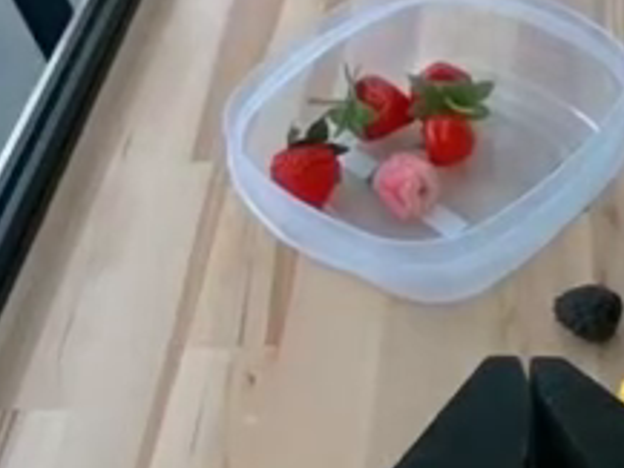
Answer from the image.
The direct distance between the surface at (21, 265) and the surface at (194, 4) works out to 22.1 centimeters.
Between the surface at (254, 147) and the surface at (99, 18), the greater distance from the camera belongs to the surface at (99, 18).
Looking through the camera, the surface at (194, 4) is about 62.3 centimeters away.
